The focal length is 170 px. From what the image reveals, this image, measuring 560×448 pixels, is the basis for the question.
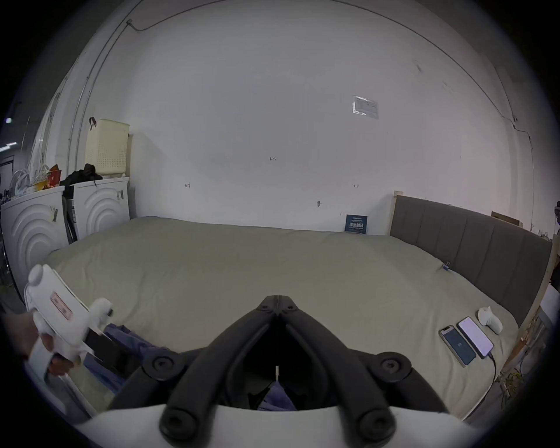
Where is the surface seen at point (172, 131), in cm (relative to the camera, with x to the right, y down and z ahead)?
(-86.5, -74.2, 101.0)

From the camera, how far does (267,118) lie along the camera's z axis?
1.00 m

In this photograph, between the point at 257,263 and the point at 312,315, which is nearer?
the point at 312,315

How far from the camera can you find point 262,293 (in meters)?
0.42

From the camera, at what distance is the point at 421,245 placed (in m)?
0.71

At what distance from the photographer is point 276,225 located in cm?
117.0

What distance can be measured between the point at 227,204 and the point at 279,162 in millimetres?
468

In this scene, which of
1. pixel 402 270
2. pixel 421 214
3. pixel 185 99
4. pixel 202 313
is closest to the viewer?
pixel 202 313

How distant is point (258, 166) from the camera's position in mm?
1079

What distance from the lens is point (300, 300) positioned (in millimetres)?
406

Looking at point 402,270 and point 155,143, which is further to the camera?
point 155,143

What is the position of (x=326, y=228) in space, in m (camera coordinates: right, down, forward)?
(0.337, 0.030, 1.172)

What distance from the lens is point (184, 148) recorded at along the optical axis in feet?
3.43

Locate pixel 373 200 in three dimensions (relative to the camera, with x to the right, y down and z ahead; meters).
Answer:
(0.707, -0.183, 1.116)

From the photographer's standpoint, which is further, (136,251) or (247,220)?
(247,220)

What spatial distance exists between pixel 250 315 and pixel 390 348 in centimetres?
36.2

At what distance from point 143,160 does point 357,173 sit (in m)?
1.76

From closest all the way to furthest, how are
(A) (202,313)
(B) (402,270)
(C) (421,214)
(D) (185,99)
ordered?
(A) (202,313) → (B) (402,270) → (C) (421,214) → (D) (185,99)

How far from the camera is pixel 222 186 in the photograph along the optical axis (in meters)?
1.11

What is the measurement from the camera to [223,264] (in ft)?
1.83

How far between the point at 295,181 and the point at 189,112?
1006 mm

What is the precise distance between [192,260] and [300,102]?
1.18 meters

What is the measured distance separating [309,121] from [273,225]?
2.569 ft
